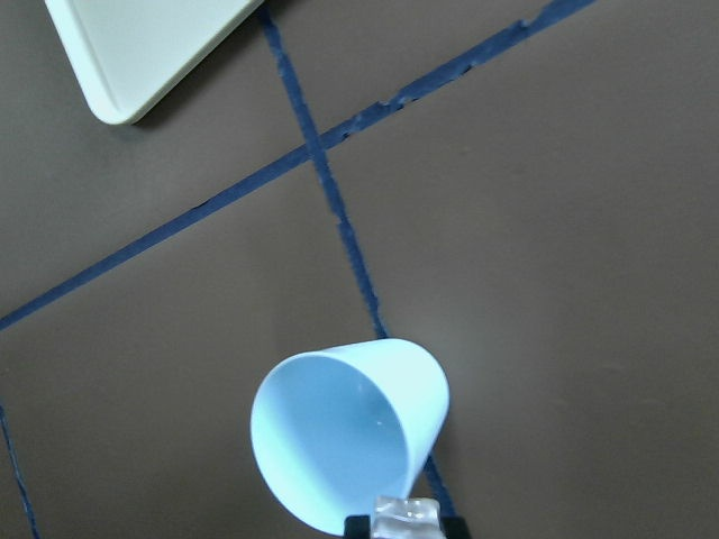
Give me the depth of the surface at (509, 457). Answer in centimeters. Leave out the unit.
26.6
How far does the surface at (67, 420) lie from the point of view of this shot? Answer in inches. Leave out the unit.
16.9
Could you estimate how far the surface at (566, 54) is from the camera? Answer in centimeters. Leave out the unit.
24.0
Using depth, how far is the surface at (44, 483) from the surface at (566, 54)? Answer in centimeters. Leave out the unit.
51.6
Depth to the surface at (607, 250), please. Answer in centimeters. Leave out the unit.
23.9
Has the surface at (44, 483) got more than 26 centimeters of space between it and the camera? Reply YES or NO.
YES
